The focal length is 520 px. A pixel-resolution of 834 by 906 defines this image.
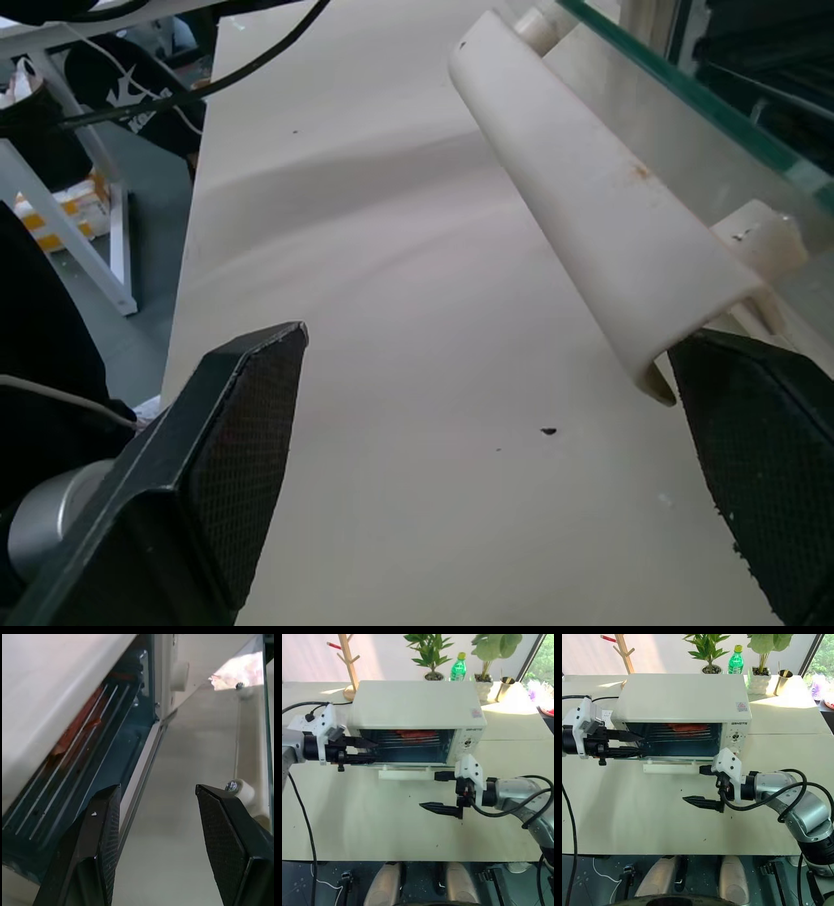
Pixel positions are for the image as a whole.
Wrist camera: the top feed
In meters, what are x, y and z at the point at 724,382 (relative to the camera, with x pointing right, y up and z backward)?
(0.049, -0.011, -0.080)

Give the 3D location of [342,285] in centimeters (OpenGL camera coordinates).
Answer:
(-3.8, 1.4, -28.5)

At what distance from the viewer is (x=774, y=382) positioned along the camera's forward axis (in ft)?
0.229

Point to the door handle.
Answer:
[586, 183]

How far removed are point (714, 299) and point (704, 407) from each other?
19mm

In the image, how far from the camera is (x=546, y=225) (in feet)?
0.399

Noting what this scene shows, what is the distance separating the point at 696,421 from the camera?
0.289 ft

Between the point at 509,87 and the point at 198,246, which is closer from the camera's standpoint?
the point at 509,87

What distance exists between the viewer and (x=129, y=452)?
6.2 cm

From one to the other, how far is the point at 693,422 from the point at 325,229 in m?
0.265

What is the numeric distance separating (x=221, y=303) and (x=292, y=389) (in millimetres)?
218

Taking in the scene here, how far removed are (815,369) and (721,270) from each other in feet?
0.062

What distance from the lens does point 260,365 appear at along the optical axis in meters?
0.077

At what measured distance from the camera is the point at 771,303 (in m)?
0.082

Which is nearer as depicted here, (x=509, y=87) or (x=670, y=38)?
(x=509, y=87)

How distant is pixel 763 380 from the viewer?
0.071 metres

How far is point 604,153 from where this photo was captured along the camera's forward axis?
0.104 m
